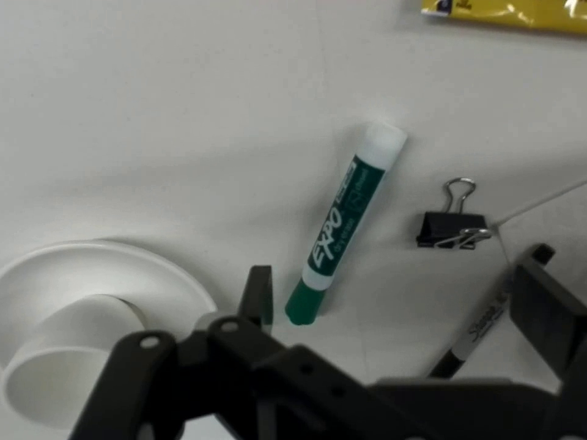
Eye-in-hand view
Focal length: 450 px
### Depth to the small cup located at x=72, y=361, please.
8.8 inches

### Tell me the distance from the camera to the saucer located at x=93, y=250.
8.4 inches

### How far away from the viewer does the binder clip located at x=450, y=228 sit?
8.9 inches

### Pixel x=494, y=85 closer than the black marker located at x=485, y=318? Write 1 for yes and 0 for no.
1

